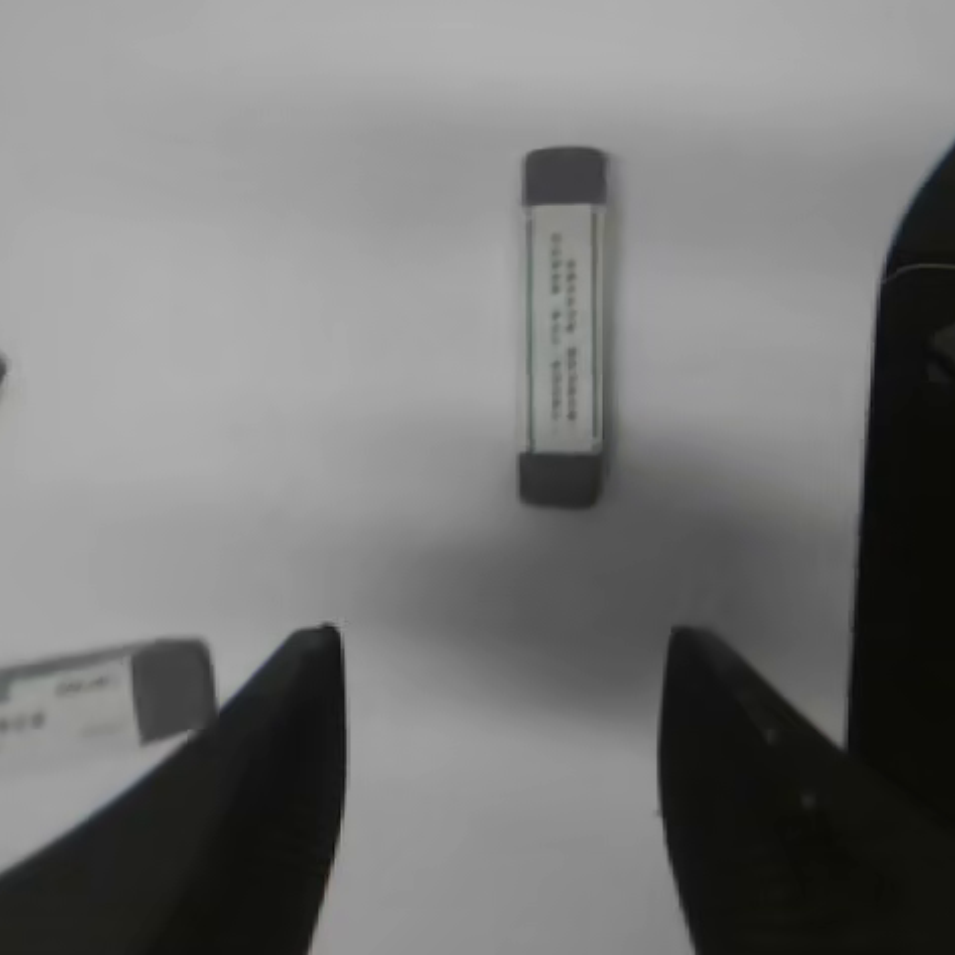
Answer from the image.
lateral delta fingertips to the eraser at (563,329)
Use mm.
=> 13mm right to line up with the eraser at (563,329).
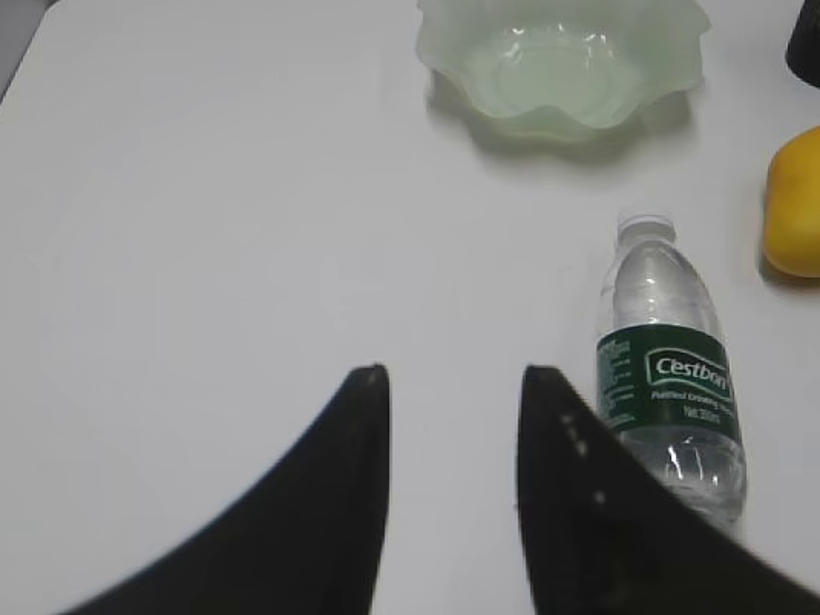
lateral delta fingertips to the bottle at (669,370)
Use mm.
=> 103mm right to line up with the bottle at (669,370).
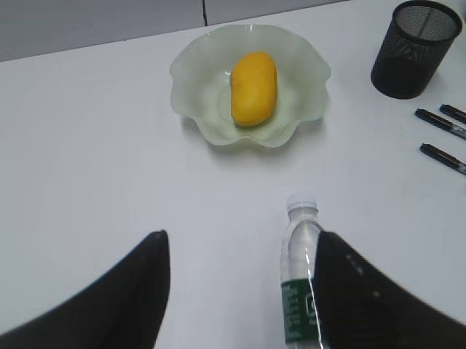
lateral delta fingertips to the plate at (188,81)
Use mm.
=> 65mm left to line up with the plate at (188,81).
